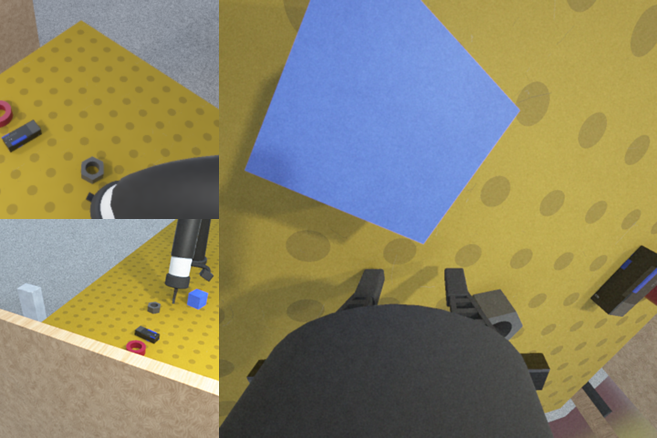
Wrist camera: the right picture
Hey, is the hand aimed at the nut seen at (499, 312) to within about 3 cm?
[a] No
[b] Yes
a
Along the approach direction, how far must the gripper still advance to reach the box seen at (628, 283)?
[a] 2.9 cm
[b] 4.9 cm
b
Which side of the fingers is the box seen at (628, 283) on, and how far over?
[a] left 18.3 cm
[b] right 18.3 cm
b
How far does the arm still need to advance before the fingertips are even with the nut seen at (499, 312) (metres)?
0.007 m
